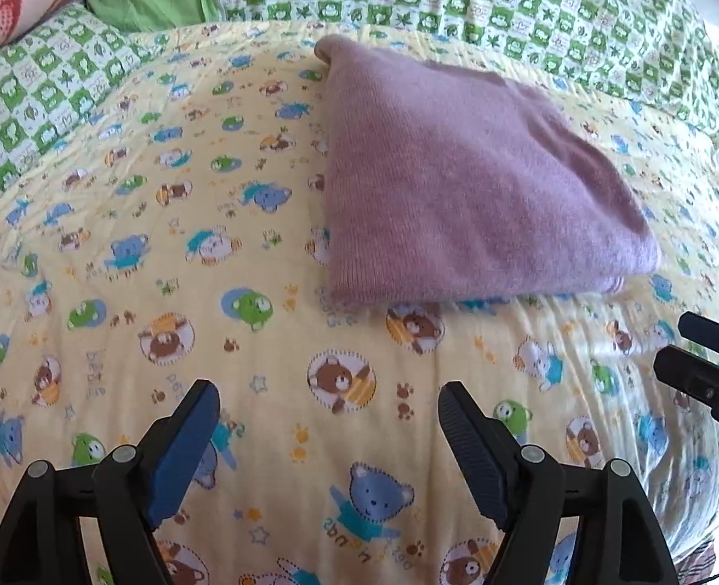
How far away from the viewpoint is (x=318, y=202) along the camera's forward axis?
0.798 ft

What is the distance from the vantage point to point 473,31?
428 mm

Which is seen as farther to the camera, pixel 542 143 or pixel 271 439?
pixel 542 143

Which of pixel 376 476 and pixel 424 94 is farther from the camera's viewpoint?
pixel 424 94

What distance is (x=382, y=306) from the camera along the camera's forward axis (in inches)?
7.56

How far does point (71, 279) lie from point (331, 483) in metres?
0.218

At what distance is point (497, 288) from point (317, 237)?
0.393ft

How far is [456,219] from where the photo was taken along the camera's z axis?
18.1cm

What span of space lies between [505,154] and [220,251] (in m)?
0.200

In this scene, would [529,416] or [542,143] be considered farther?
[542,143]

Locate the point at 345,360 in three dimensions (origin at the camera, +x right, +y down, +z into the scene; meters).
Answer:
(-0.007, 0.034, 0.170)

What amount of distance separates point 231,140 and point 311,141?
7.7cm

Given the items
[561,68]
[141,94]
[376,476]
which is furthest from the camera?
[561,68]

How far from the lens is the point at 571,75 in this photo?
1.508 ft

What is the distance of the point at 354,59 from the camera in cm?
24.3

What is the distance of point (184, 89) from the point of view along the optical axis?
33.0cm

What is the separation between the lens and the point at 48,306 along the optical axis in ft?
0.521

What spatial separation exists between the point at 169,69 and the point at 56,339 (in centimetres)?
41.0

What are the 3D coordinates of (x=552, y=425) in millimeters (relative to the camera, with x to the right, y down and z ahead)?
(111, 74, 160)

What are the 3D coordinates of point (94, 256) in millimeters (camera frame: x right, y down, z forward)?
(-192, -27, 191)

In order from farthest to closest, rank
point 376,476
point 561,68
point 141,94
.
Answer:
point 561,68
point 141,94
point 376,476

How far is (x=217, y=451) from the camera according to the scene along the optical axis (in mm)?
132

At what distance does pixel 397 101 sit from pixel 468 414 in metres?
0.202
